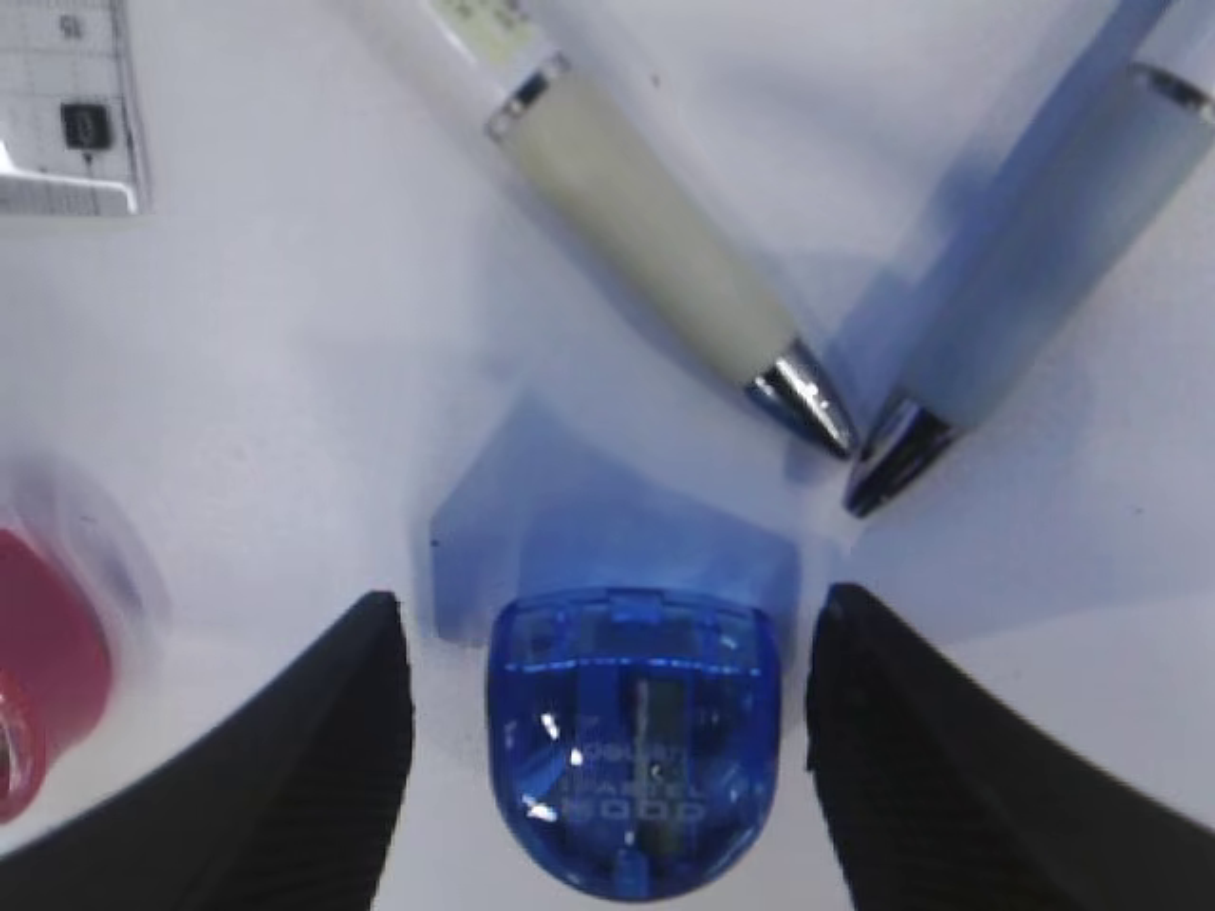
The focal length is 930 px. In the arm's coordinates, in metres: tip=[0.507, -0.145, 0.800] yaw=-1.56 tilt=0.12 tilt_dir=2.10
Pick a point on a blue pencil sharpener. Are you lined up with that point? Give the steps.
Blue pencil sharpener: pixel (635, 731)
Where the gripper would land: (602, 614)
Error right in the picture ≈ 0.006 m
Error up in the picture ≈ -0.007 m
Picture right, in the arm's axes = (cos(yaw), sin(yaw)) = (cos(-1.56), sin(-1.56)) = (0.011, -1.000)
Picture up, in the arm's axes = (-sin(yaw), cos(yaw)) = (1.000, 0.011)
Move = error right × picture right + error up × picture up = 0.006 × (0.011, -1.000) + (-0.007) × (1.000, 0.011) = (-0.007, -0.006) m
New position = tip + move = (0.507, -0.145) + (-0.007, -0.006) = (0.500, -0.151) m
Length of the move = √((-0.007)² + (-0.006)²) = 0.009 m
Lined up (within 0.02 m)? 0.009 < 0.02, so yes
